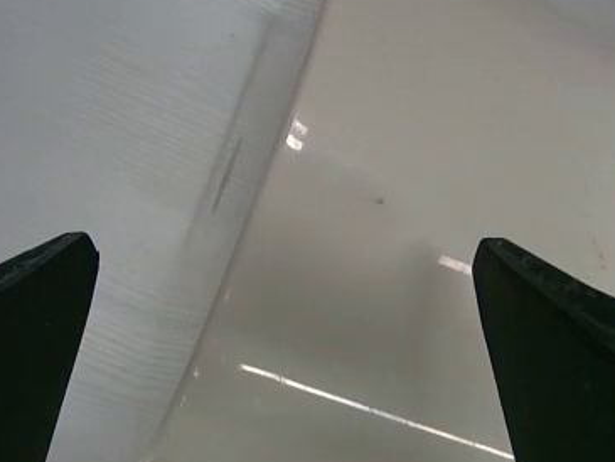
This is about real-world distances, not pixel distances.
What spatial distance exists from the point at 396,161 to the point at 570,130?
0.050 m

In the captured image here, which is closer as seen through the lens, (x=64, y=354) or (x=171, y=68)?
(x=64, y=354)

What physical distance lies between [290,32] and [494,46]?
244 mm

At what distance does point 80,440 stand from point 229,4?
28.9 cm

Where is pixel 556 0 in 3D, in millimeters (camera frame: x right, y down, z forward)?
(165, -152, 422)

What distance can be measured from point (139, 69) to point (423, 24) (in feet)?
0.841

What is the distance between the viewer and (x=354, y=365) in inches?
7.12

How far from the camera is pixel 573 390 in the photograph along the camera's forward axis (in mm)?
100

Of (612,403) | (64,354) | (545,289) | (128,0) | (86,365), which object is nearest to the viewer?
(612,403)

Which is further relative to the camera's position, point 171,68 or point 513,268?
point 171,68

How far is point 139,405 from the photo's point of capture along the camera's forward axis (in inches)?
16.94

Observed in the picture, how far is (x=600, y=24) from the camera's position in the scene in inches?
16.97

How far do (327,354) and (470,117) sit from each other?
0.073 metres

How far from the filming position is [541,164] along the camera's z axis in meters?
0.176

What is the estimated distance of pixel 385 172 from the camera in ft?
0.556

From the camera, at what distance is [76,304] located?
0.140 meters

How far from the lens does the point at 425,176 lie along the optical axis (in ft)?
0.561

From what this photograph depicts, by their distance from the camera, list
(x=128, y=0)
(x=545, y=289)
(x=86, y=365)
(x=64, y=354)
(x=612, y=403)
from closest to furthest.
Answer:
(x=612, y=403), (x=545, y=289), (x=64, y=354), (x=128, y=0), (x=86, y=365)

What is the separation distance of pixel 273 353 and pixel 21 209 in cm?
27.4

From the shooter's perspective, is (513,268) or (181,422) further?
(181,422)

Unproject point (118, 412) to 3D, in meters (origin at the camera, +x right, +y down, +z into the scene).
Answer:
(-0.120, 0.114, 0.429)

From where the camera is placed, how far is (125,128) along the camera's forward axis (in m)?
0.394

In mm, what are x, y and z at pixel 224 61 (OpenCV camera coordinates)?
(-50, -103, 395)
